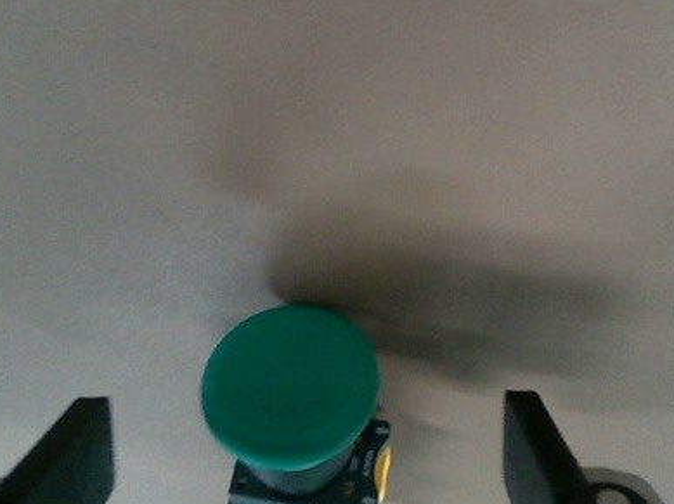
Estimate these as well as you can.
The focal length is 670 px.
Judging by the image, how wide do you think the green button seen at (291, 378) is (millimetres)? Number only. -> 37
